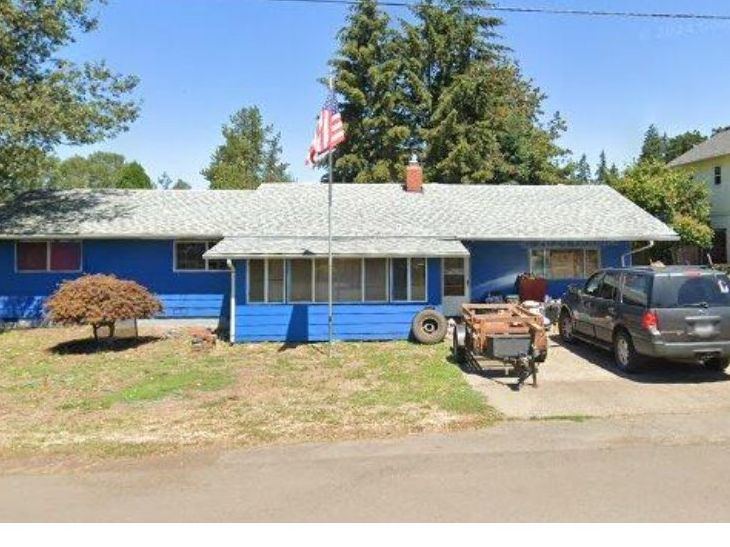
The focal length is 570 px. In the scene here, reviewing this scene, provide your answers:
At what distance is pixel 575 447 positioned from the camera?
6614 mm

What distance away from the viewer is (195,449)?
6.89 meters

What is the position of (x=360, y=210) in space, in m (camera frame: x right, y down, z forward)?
(-0.14, -1.99, 17.91)

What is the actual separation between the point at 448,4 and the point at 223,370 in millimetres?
30842

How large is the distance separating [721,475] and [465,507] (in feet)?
8.95

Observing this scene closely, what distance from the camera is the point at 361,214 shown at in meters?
17.4

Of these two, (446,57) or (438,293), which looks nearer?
(438,293)

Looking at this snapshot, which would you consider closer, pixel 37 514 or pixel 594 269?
pixel 37 514

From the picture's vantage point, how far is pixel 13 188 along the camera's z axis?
59.3ft

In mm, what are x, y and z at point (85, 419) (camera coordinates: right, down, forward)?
(-3939, 2052, 8183)

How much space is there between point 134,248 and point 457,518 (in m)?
14.5

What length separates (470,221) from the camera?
1730 cm

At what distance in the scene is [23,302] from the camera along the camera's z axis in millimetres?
16898

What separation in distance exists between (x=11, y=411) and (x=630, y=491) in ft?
27.6

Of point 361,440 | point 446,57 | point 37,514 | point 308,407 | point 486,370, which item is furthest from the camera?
point 446,57

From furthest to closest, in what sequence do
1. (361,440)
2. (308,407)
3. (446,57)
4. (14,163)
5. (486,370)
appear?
(446,57) > (14,163) > (486,370) > (308,407) > (361,440)

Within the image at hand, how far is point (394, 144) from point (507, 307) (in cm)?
2346

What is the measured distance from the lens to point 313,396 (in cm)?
925

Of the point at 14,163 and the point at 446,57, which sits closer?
the point at 14,163

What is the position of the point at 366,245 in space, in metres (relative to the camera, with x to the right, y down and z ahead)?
(0.04, -0.71, 14.37)

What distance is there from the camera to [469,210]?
60.4 feet

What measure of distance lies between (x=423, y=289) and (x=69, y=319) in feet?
26.7

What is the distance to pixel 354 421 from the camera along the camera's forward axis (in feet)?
25.9
